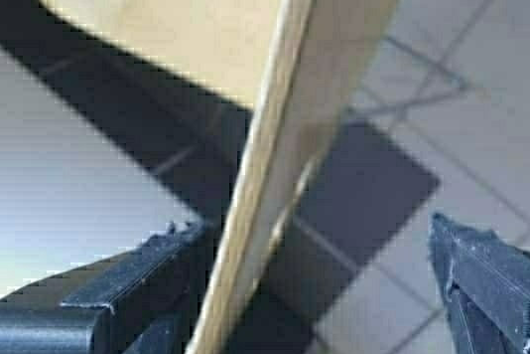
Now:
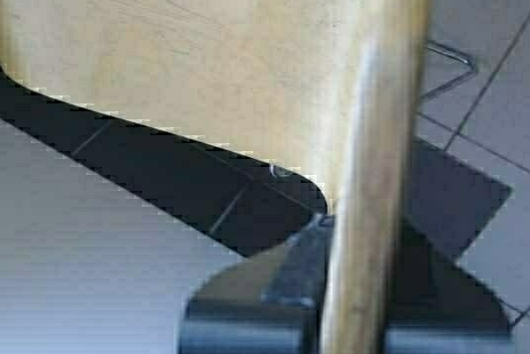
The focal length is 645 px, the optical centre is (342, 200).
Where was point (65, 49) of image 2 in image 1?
out of view
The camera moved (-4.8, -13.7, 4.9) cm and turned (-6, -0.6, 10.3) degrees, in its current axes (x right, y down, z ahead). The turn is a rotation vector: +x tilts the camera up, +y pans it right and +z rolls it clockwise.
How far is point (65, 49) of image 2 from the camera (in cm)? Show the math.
Same point in image 1: out of view, so can't triangulate
Depth ≈ 56.1 cm
